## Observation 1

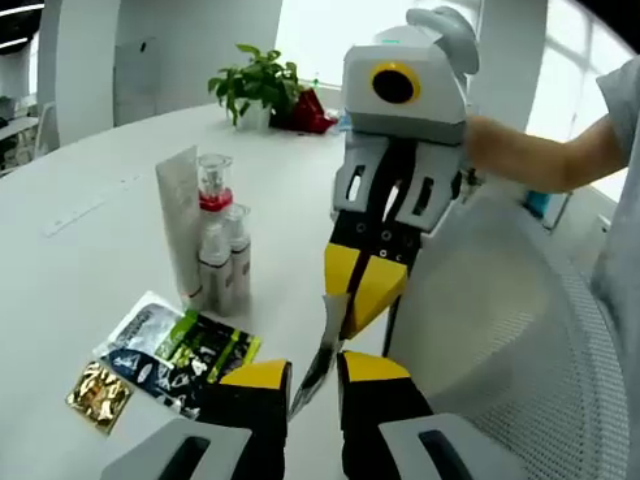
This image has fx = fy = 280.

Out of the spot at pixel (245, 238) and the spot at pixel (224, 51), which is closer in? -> the spot at pixel (245, 238)
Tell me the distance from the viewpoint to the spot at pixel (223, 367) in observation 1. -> around 24.6 centimeters
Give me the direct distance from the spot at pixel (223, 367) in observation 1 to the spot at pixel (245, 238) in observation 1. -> around 13.8 centimeters
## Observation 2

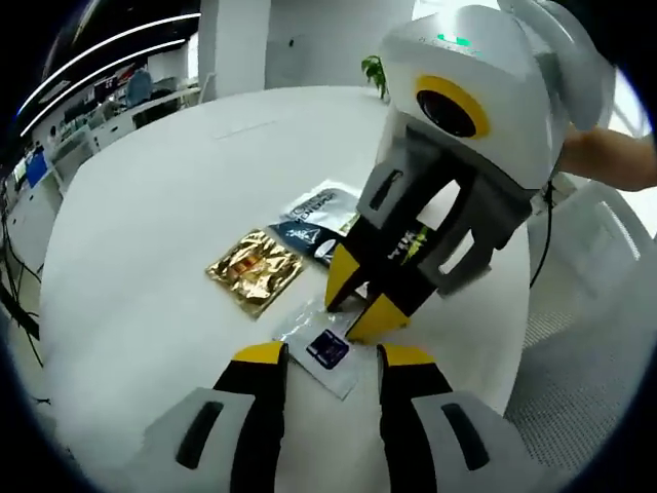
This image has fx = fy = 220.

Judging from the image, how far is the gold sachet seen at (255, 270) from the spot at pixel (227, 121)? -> around 48.2 centimeters
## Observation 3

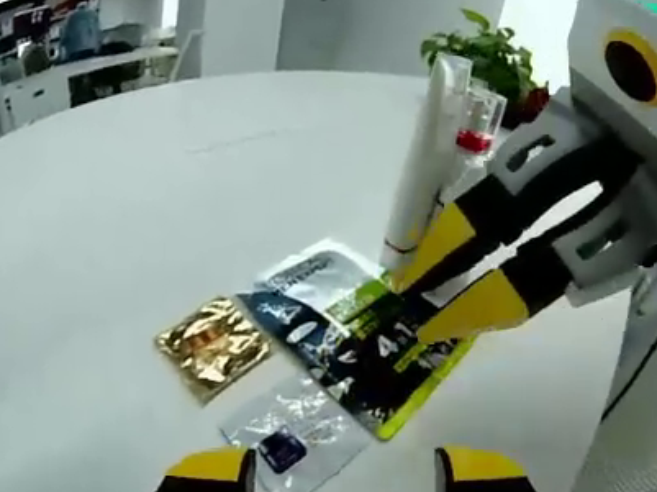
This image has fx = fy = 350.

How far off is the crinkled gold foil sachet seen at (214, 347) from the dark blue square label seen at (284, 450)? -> around 8.5 centimeters
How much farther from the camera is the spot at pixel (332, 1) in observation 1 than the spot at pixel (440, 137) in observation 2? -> 167.5 centimeters
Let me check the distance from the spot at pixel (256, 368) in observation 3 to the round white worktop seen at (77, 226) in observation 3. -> around 26.6 centimeters
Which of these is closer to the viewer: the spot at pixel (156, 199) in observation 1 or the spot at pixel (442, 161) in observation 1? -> the spot at pixel (442, 161) in observation 1
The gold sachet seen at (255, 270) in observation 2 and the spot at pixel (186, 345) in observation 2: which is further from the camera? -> the gold sachet seen at (255, 270) in observation 2
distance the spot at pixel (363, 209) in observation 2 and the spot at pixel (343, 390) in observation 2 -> around 11.3 centimeters
